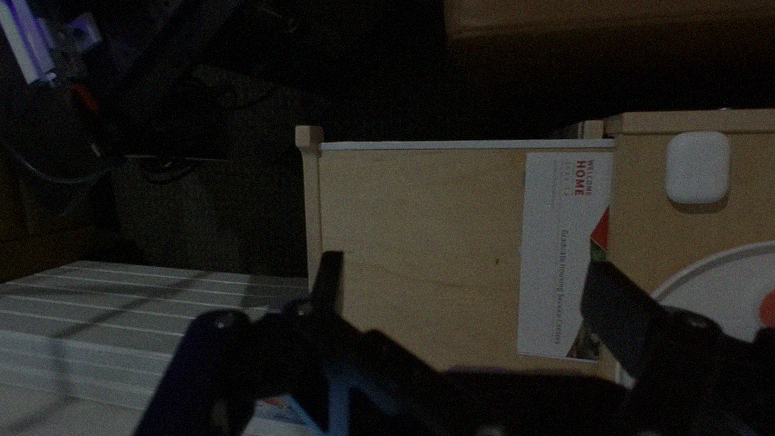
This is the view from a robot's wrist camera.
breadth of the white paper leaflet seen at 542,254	7.1 cm
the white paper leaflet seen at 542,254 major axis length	21.8 cm
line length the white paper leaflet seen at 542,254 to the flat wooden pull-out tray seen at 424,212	13.3 cm
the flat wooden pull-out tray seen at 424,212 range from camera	49.6 cm
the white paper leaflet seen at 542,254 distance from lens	46.8 cm
